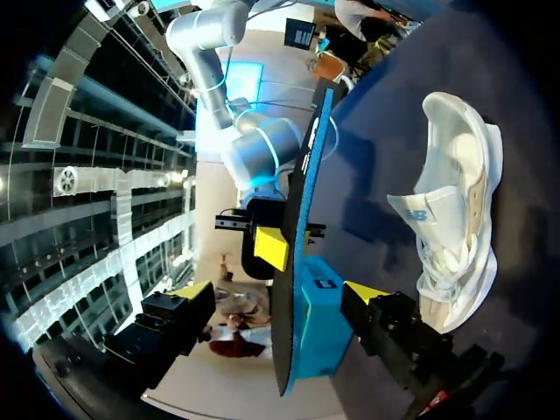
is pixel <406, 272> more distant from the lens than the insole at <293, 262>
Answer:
Yes.
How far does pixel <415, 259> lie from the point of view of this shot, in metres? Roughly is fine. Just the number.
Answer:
0.25
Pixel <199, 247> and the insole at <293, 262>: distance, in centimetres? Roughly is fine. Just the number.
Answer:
277
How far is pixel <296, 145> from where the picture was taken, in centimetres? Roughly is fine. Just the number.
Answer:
35
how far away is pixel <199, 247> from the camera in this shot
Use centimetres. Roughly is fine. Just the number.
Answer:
256
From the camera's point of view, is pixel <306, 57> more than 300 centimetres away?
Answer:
No.
